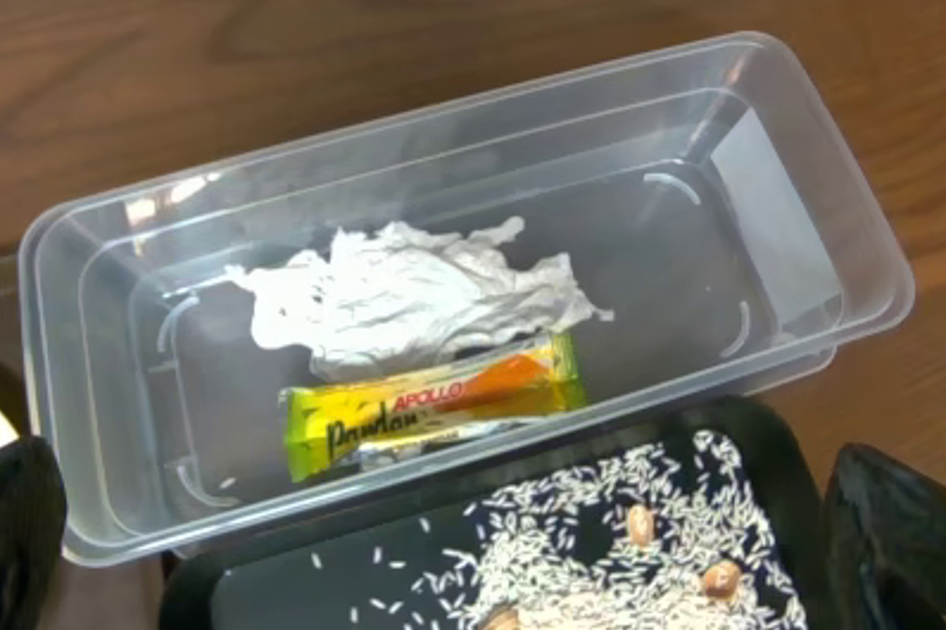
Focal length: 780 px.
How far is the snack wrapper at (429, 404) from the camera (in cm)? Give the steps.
Physical size: about 13.3 cm
Endpoints: (287, 435), (575, 373)
Size in pixels = sqrt((575 - 287)^2 + (435 - 373)^2) = 295 px
Distance = focal length * physical size / size in pixels = 780 * 13.3 / 295 = 35.2 cm
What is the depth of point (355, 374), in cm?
36.0
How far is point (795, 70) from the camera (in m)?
0.321
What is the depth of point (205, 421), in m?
0.362
